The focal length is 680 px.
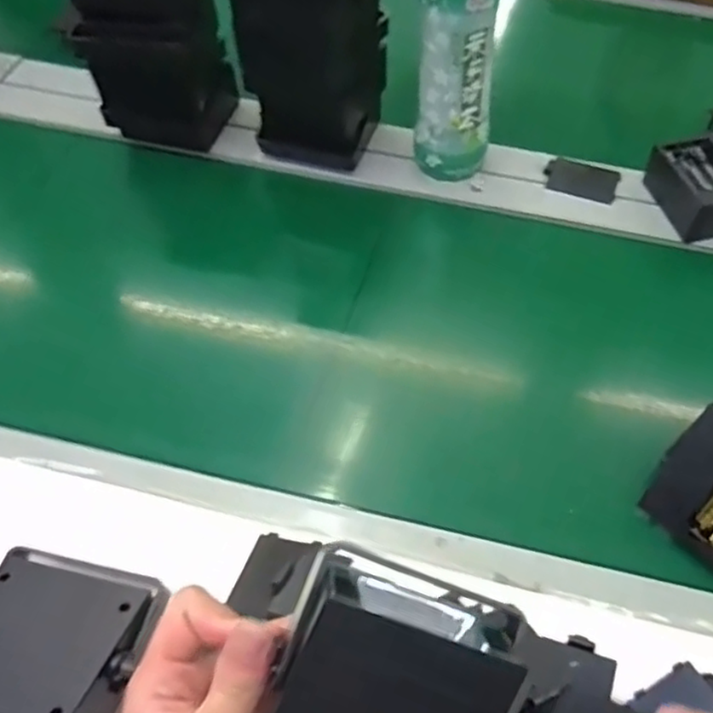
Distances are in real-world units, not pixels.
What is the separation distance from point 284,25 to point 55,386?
513mm

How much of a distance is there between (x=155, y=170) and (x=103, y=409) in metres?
0.33

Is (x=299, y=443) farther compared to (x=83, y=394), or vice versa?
(x=299, y=443)

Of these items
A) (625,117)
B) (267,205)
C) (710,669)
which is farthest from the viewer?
(625,117)

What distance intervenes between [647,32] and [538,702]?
1221 mm

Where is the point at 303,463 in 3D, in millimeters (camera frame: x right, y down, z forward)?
(-76, 163, 1024)

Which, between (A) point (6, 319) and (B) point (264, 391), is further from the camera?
(B) point (264, 391)

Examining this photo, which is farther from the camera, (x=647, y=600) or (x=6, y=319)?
(x=6, y=319)

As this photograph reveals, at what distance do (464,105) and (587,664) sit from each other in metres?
0.43

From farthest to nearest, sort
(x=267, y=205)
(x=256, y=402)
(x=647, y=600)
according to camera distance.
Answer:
(x=256, y=402) > (x=267, y=205) > (x=647, y=600)

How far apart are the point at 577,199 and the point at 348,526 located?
36.2cm

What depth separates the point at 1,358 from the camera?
2.592 feet

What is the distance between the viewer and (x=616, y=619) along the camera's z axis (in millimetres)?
379

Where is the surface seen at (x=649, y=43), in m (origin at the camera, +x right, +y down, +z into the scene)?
(0.522, -0.551, 1.211)

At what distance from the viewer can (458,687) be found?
9.89 inches

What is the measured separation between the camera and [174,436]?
3.086 ft

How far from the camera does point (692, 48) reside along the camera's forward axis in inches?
46.48

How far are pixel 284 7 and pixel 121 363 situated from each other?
503mm

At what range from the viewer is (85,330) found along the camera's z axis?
84.4 cm

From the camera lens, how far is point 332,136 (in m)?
0.61

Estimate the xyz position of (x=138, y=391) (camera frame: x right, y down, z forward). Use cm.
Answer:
(-27.0, 4.8, 90.1)

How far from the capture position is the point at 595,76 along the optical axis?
1.29 metres

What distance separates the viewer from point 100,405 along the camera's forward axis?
0.88 meters
